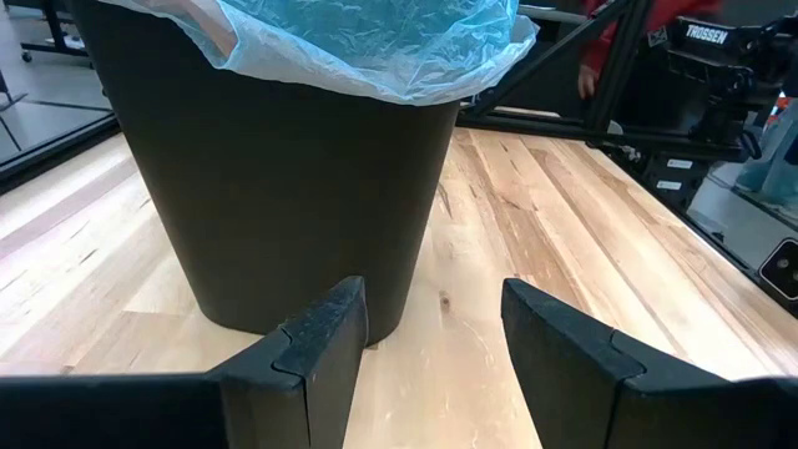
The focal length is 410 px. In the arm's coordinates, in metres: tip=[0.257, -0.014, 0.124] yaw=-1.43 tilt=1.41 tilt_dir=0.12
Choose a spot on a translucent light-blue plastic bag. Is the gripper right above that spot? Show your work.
Translucent light-blue plastic bag: at (405, 51)
Where the gripper would land: below the image
Gap right in the image: about -0.014 m
Gap up in the image: about 0.078 m
Image right, in the arm's axes = (cos(yaw), sin(yaw)) = (cos(-1.43), sin(-1.43)) = (0.140, -0.990)
Image up, in the arm's axes = (-sin(yaw), cos(yaw)) = (0.990, 0.140)
Move = gap right * image right + gap up * image up = -0.014 * (0.140, -0.990) + 0.078 * (0.990, 0.140) = (0.075, 0.025) m
Goal = tip + move = (0.257, -0.014) + (0.075, 0.025) = (0.332, 0.011) m
Length of the move = sqrt(0.075^2 + 0.025^2) = 0.079 m
Lined up (within 0.02 m)? 0.079 >= 0.02, so no
